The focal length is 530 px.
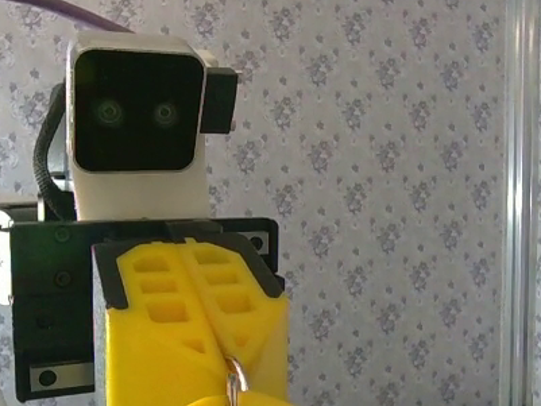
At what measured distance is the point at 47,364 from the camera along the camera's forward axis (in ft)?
0.569

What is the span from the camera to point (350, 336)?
0.835 meters

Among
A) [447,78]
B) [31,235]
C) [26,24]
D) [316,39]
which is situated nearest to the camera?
[31,235]

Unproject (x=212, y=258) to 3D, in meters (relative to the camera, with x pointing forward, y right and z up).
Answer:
(0.166, -0.019, -0.018)

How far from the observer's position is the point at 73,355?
0.578ft

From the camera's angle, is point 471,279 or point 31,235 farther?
point 471,279

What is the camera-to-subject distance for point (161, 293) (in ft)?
0.472

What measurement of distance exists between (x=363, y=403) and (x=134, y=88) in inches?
31.19

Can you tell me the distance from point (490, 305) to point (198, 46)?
643 mm

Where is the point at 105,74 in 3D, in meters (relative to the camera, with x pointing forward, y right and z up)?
(0.163, -0.052, 0.040)

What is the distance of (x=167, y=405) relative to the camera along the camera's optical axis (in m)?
0.118

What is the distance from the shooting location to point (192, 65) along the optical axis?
17.1 centimetres

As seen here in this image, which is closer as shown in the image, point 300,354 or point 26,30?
point 26,30

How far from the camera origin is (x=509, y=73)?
0.913 meters

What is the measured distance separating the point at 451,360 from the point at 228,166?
1.650 feet

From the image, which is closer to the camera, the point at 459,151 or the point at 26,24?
the point at 26,24

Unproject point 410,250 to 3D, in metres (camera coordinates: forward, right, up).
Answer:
(0.868, 0.225, -0.077)

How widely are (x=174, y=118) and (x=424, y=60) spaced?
0.766 meters

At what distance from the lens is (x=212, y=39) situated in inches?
29.52

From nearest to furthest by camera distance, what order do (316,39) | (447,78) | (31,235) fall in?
(31,235) < (316,39) < (447,78)

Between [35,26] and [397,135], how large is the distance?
1.808 feet

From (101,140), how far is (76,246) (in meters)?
0.036

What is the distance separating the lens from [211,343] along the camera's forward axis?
0.125 meters
